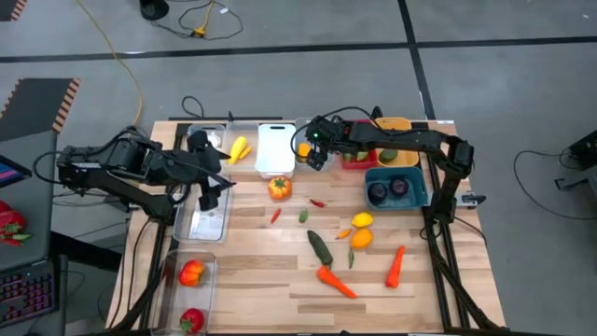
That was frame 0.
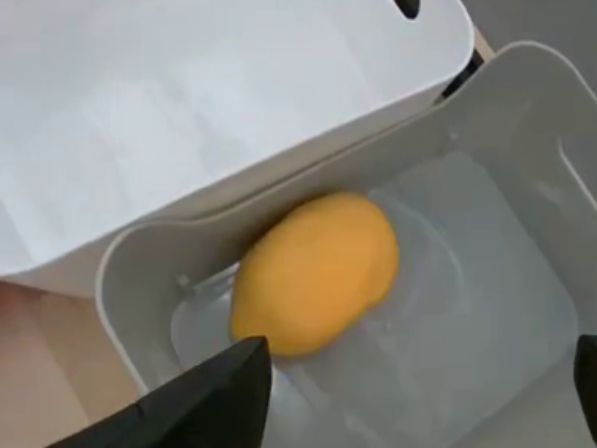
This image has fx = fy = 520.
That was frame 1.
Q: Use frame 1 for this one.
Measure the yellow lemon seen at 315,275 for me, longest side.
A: 7.7 centimetres.
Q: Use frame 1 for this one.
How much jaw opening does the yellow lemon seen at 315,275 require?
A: 4.7 centimetres.
